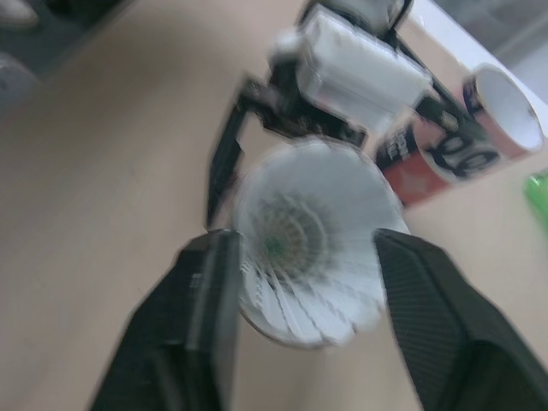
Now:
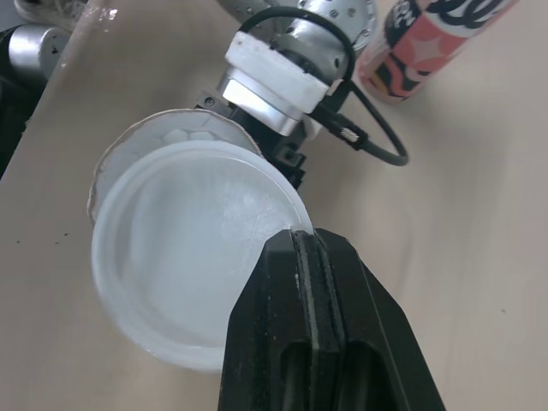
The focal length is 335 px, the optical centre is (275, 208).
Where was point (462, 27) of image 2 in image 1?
[450, 173]
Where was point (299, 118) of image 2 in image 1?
moved
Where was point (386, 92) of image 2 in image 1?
hidden
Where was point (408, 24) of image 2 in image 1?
[400, 156]
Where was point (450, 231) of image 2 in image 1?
hidden
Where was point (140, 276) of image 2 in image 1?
moved
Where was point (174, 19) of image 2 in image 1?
[165, 89]
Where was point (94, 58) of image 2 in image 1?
[60, 102]
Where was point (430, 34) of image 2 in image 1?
[420, 171]
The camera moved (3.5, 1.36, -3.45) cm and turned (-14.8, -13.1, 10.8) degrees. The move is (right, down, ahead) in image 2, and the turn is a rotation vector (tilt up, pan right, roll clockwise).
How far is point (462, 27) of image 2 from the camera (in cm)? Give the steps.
Same point in image 1: (450, 173)
Lens distortion: small
Corrected for the turn = (450, 173) rotated by (14.8, 13.1, -10.8) degrees = (562, 16)
Shift in x = 562 − 462 = 100 px
Pixels from centre = 562 − 275 = 287 px
Depth = (focal length × move right − pixels from centre × move ahead) ÷ shift = (335 × 3.5 − 287 × (-3.45)) ÷ 100 = (1172.5 − (-990.15)) ÷ 100 = 2162.65 ÷ 100 = 21.6 cm
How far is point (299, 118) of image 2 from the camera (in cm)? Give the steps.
Same point in image 1: it moved, so can't triangulate
Depth by eye ≈ 14.6 cm
